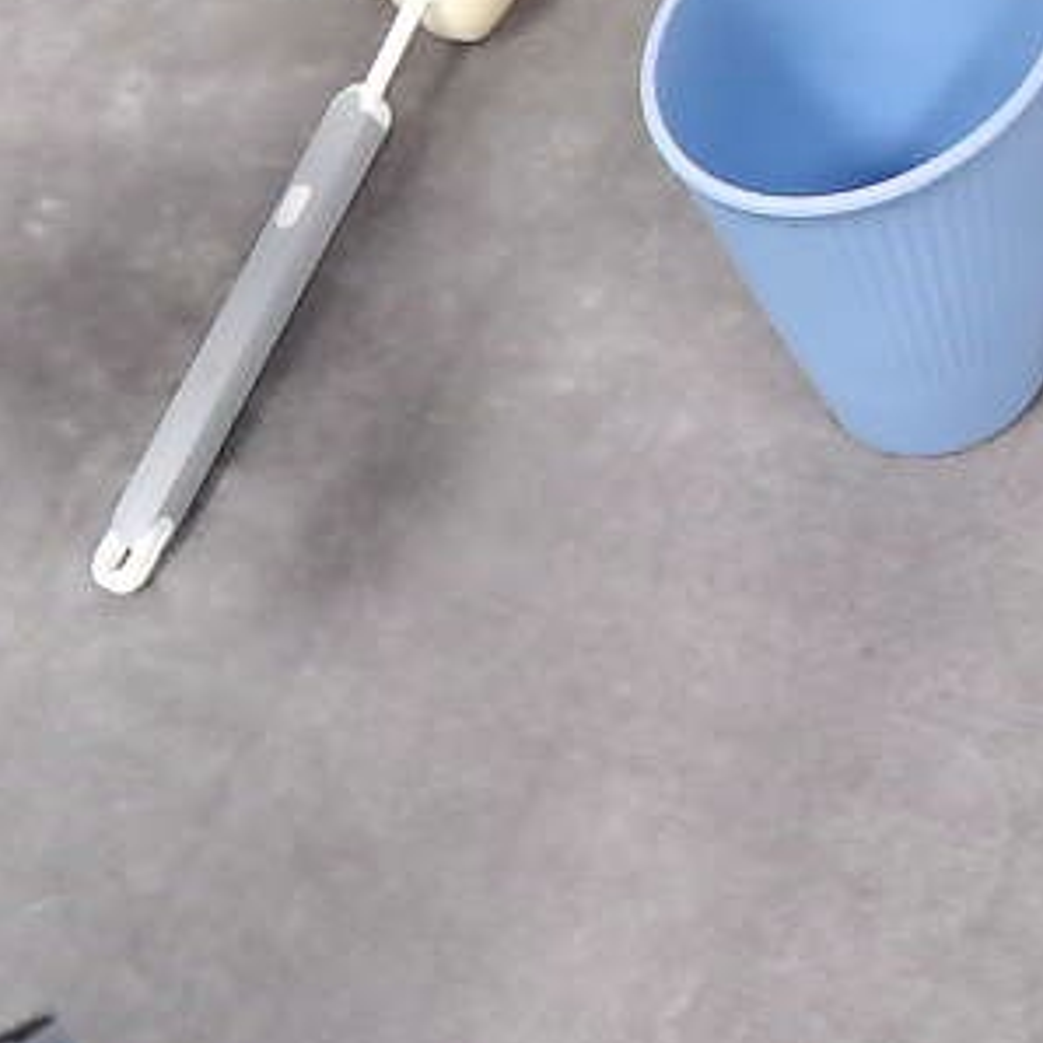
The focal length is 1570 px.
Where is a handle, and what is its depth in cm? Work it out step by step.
Pixel: (257, 313)
Edge pixels: (109, 589), (372, 91)
Size in pixels = √((372 - 109)² + (589 - 91)²) = 563 px
True size ≈ 16.4 cm
Depth = focal length × true size / size in pixels = 1570 × 16.4 / 563 = 45.7 cm
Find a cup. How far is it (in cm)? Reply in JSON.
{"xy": [855, 78], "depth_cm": 34.1}
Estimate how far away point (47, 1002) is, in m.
0.41
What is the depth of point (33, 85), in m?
0.54
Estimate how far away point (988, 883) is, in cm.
34.0
